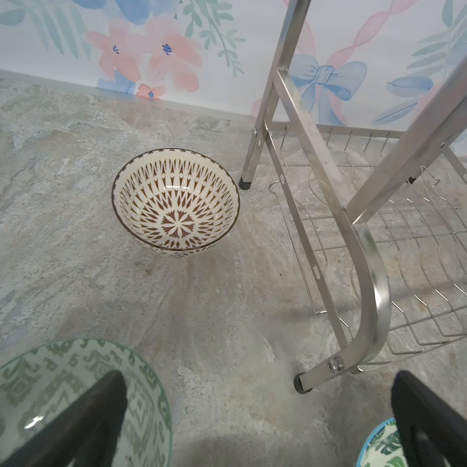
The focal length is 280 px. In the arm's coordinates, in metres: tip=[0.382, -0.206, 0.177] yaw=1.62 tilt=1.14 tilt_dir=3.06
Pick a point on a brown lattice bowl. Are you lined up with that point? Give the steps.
Brown lattice bowl: pixel (176, 203)
Going straight down, the gripper lands at: (201, 426)
Error right in the picture ≈ -0.054 m
Error up in the picture ≈ 0.189 m
Picture right, in the arm's axes = (cos(yaw), sin(yaw)) = (cos(1.62), sin(1.62)) = (-0.049, 0.999)
Picture up, in the arm's axes = (-sin(yaw), cos(yaw)) = (-0.999, -0.049)
Move = error right × picture right + error up × picture up = -0.054 × (-0.049, 0.999) + 0.189 × (-0.999, -0.049) = (-0.186, -0.063) m
Target = tip + move = (0.382, -0.206) + (-0.186, -0.063) = (0.196, -0.269) m
Distance to move = √((-0.186)² + (-0.063)²) = 0.196 m
Lined up (within 0.02 m)? 0.196 ≥ 0.02, so no
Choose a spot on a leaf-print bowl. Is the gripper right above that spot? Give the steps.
Leaf-print bowl: pixel (17, 400)
Going straight down, the gripper lands at: (201, 426)
Error right in the picture ≈ -0.121 m
Error up in the picture ≈ 0.010 m
Picture right, in the arm's axes = (cos(yaw), sin(yaw)) = (cos(1.62), sin(1.62)) = (-0.049, 0.999)
Picture up, in the arm's axes = (-sin(yaw), cos(yaw)) = (-0.999, -0.049)
Move = error right × picture right + error up × picture up = -0.121 × (-0.049, 0.999) + 0.010 × (-0.999, -0.049) = (-0.004, -0.121) m
Target = tip + move = (0.382, -0.206) + (-0.004, -0.121) = (0.378, -0.327) m
Distance to move = √((-0.004)² + (-0.121)²) = 0.121 m
Lined up (within 0.02 m)? 0.121 ≥ 0.02, so no
